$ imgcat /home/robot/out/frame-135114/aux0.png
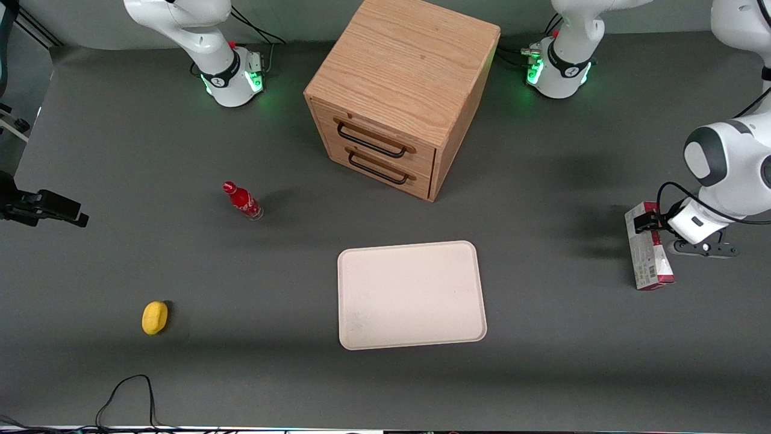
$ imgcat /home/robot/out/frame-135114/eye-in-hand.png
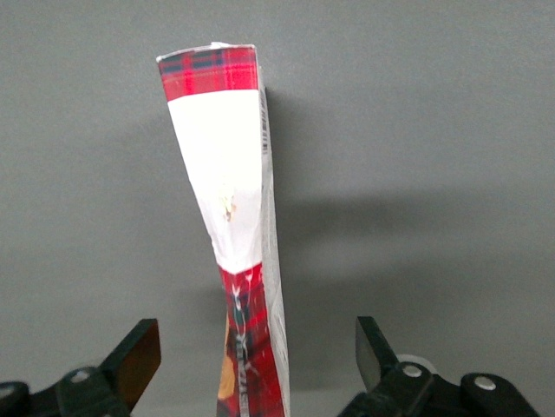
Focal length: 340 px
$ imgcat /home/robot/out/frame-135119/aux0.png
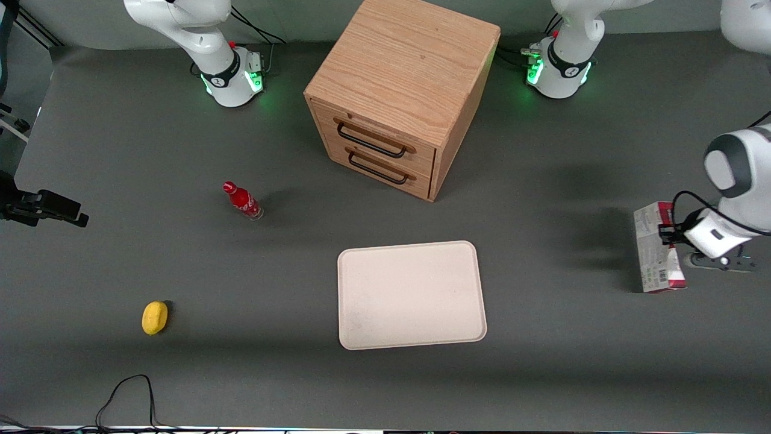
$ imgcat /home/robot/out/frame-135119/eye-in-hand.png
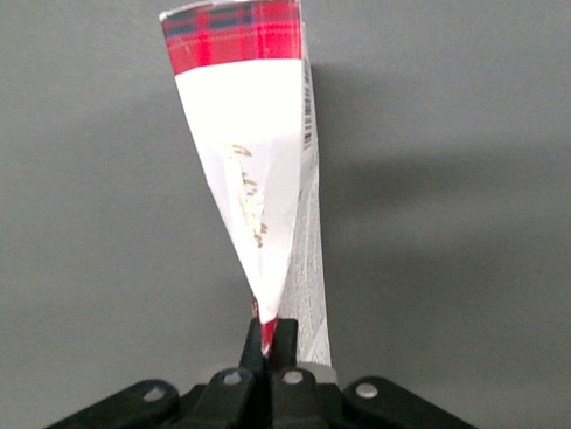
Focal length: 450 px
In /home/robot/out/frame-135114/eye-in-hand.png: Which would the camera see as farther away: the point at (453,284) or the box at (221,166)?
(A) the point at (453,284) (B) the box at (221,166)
A
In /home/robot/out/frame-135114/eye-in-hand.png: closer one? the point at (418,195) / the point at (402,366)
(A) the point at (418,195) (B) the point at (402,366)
B
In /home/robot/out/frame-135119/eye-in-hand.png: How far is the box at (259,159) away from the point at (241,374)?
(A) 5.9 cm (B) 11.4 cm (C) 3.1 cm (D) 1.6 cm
A
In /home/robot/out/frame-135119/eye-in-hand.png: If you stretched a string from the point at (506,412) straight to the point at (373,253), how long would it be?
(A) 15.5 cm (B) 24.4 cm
A
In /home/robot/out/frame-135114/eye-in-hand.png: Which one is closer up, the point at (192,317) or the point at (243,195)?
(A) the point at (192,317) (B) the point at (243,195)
B
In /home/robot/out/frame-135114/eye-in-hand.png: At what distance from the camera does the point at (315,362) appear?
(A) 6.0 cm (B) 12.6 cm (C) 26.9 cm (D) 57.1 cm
C
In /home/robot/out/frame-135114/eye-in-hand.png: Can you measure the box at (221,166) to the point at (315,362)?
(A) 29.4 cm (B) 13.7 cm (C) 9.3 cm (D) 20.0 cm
D
